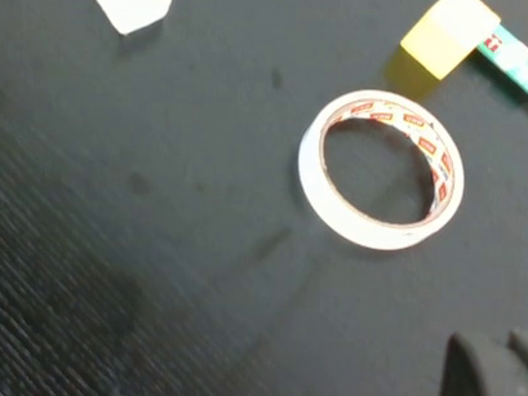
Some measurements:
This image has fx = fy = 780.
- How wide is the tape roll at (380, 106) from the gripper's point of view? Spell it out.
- nine centimetres
